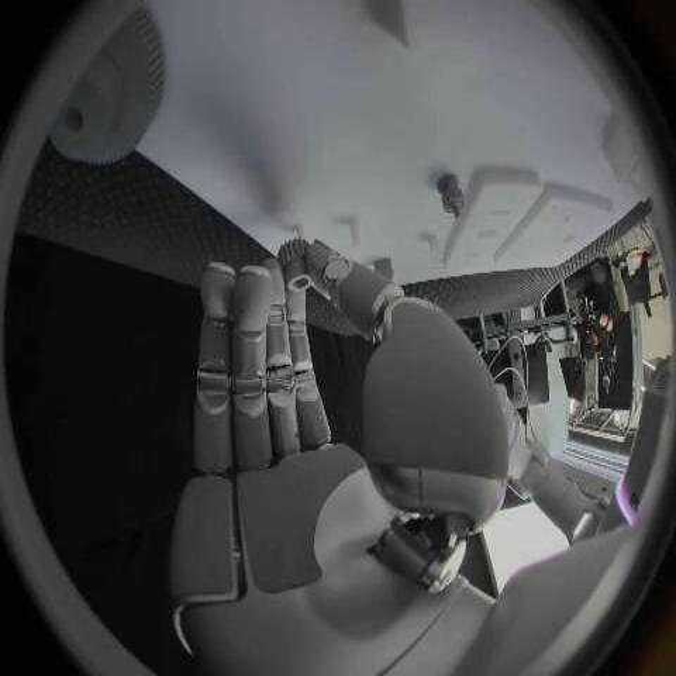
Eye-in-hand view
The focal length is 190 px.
[request] Compute the depth of the surface at 392,131 in camera coordinates. Use cm. Leave out the unit.
[reply] 6.7
[request] Calculate the distance from the surface at 490,293 to the surface at 355,190. Use cm. Leave out the unit.
[reply] 37.0
[request] how far apart the surface at 475,292 and the surface at 237,203
Use cm. Leave out the unit.
[reply] 38.9
[request] What is the depth value of the surface at 355,190, in cm? Leave out the unit.
[reply] 10.3
[request] I need the actual distance from the surface at 358,216 to the surface at 392,131, not the on-screen one. Use cm. Leave out the unit.
[reply] 6.0
